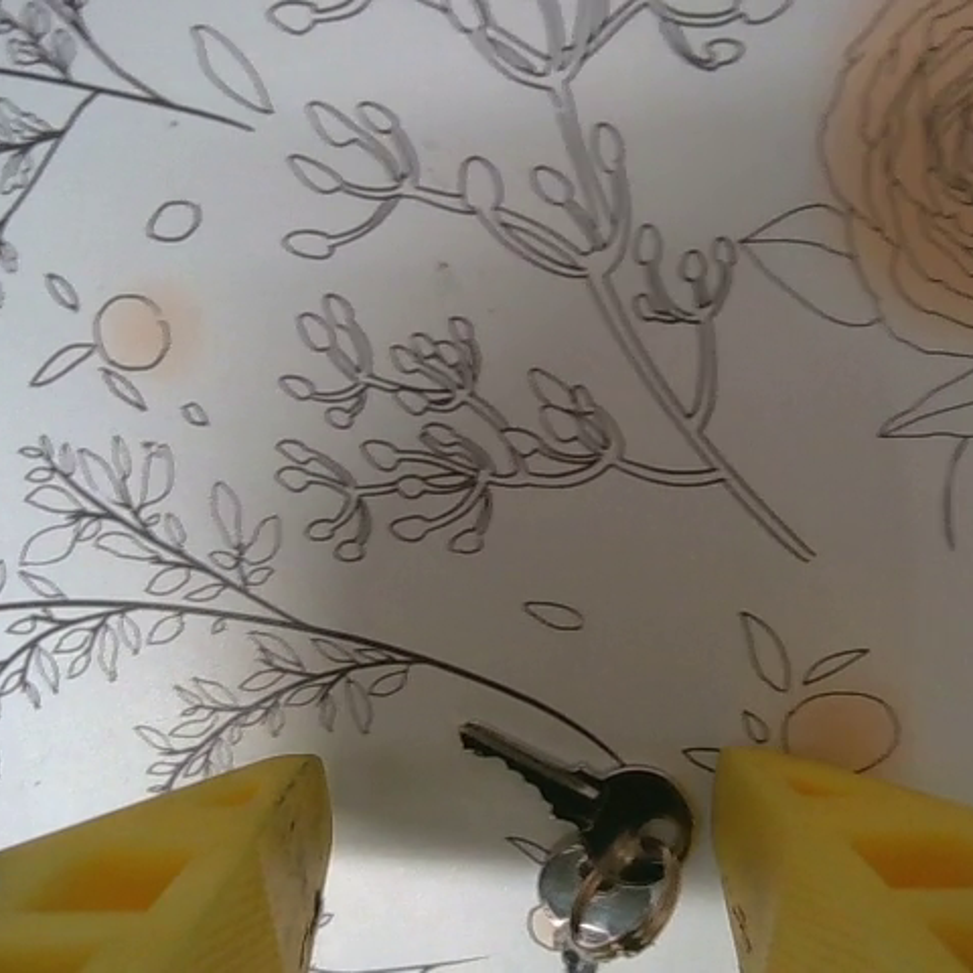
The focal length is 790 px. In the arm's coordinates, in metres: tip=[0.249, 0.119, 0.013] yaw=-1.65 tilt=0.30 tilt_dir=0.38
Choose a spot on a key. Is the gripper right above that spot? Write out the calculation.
Key: at (564, 779)
Where the gripper would land: (523, 775)
Gap right in the image ≈ 0.005 m
Gap up in the image ≈ -0.001 m
Image right, in the arm's axes = (cos(yaw), sin(yaw)) = (cos(-1.65), sin(-1.65)) = (-0.079, -0.997)
Image up, in the arm's axes = (-sin(yaw), cos(yaw)) = (0.997, -0.079)
Move = gap right × image right + gap up × image up = 0.005 × (-0.079, -0.997) + (-0.001) × (0.997, -0.079) = (-0.001, -0.005) m
Target = tip + move = (0.249, 0.119) + (-0.001, -0.005) = (0.248, 0.114) m
Distance to move = √((-0.001)² + (-0.005)²) = 0.005 m
Lined up (within 0.02 m)? 0.005 < 0.02, so yes
